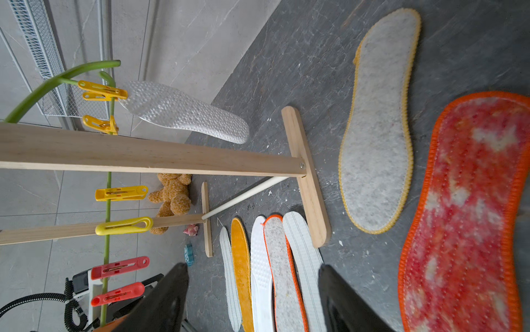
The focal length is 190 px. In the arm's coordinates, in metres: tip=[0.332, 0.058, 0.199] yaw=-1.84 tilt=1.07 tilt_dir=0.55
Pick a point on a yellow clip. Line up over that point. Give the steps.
Yellow clip: at (124, 226)
Going straight down, the gripper lands at: (393, 235)
Gap right in the picture ~ -0.208 m
Gap up in the picture ~ 0.004 m
Picture right, in the arm's axes = (cos(yaw), sin(yaw)) = (cos(-1.84), sin(-1.84)) = (-0.266, -0.964)
Picture up, in the arm's axes = (-sin(yaw), cos(yaw)) = (0.964, -0.266)
Move = gap right * picture right + gap up * picture up = -0.208 * (-0.266, -0.964) + 0.004 * (0.964, -0.266) = (0.059, 0.199) m
Target = tip + move = (0.332, 0.058) + (0.059, 0.199) = (0.391, 0.257) m
Length of the move = sqrt(0.059**2 + 0.199**2) = 0.208 m
Lined up to begin with (within 0.02 m)? 0.208 >= 0.02, so no
